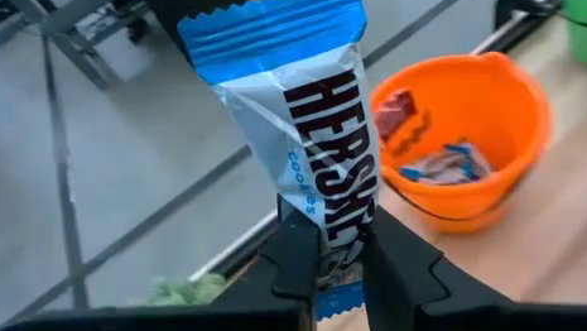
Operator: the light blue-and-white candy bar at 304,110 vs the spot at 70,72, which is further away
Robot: the spot at 70,72
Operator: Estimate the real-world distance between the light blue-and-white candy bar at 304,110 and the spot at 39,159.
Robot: 2.95 m
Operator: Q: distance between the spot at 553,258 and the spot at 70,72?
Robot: 3.47 m
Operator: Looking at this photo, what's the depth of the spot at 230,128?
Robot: 2.05 m
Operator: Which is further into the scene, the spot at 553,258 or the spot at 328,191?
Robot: the spot at 553,258
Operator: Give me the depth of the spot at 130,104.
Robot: 2.55 m
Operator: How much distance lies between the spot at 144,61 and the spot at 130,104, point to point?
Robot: 0.42 m
